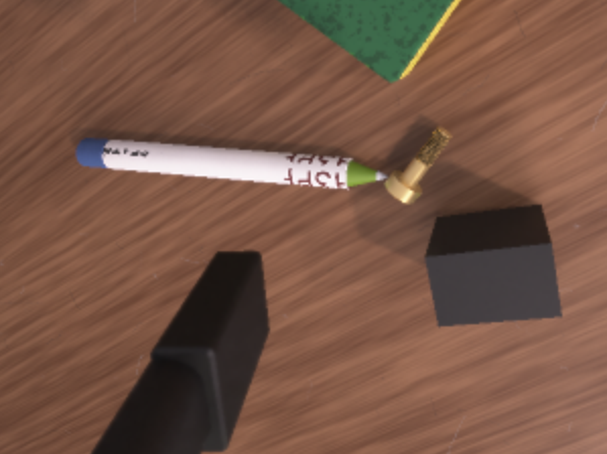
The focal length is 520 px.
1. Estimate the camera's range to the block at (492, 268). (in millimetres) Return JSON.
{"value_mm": 184}
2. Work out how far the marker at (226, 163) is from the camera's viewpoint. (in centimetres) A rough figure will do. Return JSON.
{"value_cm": 24}
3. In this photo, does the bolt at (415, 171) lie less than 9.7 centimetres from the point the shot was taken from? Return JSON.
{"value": false}
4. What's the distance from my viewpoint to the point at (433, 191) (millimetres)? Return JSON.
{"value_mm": 225}
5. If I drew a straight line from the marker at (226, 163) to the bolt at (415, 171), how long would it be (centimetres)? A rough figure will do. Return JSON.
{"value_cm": 8}
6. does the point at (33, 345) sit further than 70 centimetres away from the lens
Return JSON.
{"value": false}
